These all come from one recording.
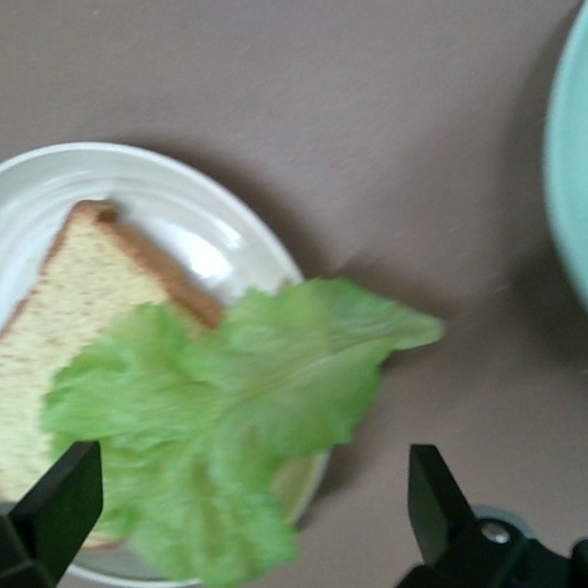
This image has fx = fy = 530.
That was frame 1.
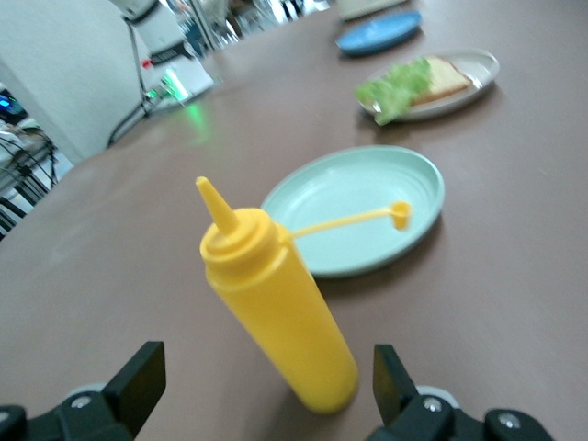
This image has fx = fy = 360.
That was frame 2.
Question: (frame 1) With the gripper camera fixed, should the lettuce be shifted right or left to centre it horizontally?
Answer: right

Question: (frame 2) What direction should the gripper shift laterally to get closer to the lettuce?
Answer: right

